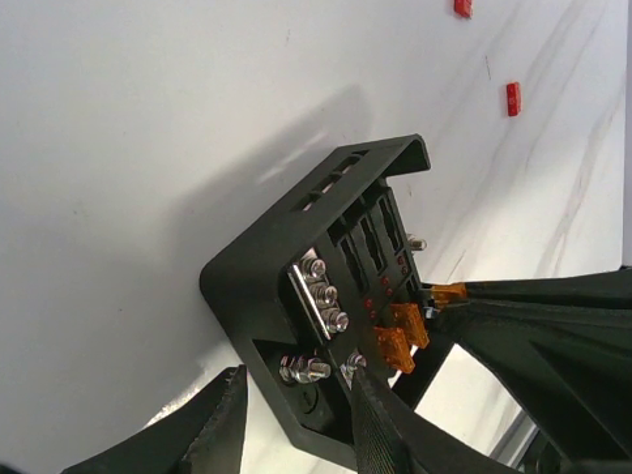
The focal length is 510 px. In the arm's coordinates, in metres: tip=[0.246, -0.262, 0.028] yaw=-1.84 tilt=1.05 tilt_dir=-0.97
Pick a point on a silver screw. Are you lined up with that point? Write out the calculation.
Silver screw: pixel (334, 319)
Where the gripper would land, going straight down: (257, 368)
Offset right in the image ≈ 0.019 m
Offset up in the image ≈ 0.015 m
Image right, in the arm's axes = (cos(yaw), sin(yaw)) = (cos(-1.84), sin(-1.84)) = (-0.266, -0.964)
Image up, in the arm's axes = (-sin(yaw), cos(yaw)) = (0.964, -0.266)
Move = offset right * image right + offset up * image up = 0.019 * (-0.266, -0.964) + 0.015 * (0.964, -0.266) = (0.009, -0.022) m
Goal = tip + move = (0.246, -0.262) + (0.009, -0.022) = (0.255, -0.284) m
Length of the move = sqrt(0.009^2 + (-0.022)^2) = 0.024 m
Lined up (within 0.02 m)? 0.024 >= 0.02, so no
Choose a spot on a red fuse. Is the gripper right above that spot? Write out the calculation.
Red fuse: pixel (515, 99)
Where the gripper would land, going straight down: (257, 368)
Offset right in the image ≈ 0.224 m
Offset up in the image ≈ 0.120 m
Image right, in the arm's axes = (cos(yaw), sin(yaw)) = (cos(-1.84), sin(-1.84)) = (-0.266, -0.964)
Image up, in the arm's axes = (-sin(yaw), cos(yaw)) = (0.964, -0.266)
Move = offset right * image right + offset up * image up = 0.224 * (-0.266, -0.964) + 0.120 * (0.964, -0.266) = (0.056, -0.248) m
Goal = tip + move = (0.246, -0.262) + (0.056, -0.248) = (0.302, -0.510) m
Length of the move = sqrt(0.056^2 + (-0.248)^2) = 0.254 m
Lined up (within 0.02 m)? 0.254 >= 0.02, so no
